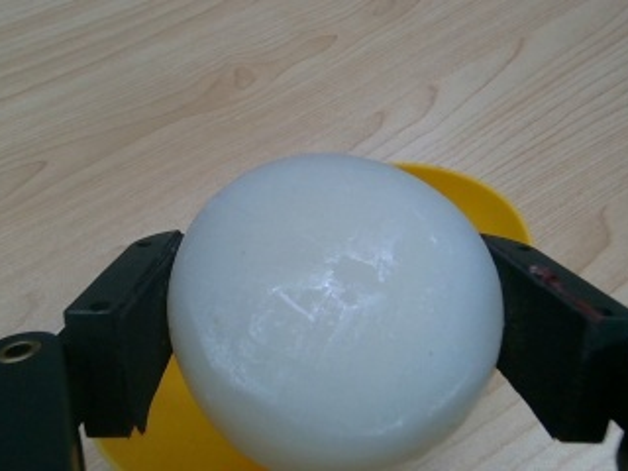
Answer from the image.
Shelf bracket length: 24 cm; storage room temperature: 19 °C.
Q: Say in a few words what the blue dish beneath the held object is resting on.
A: The dish is yellow; it's on a wood-grain surface.
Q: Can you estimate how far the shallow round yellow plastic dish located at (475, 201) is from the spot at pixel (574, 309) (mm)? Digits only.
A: 66
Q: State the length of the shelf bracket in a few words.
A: 24 cm
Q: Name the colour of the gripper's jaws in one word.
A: Black
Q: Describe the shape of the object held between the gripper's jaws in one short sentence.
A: It is rounded, like a slightly flattened ball.
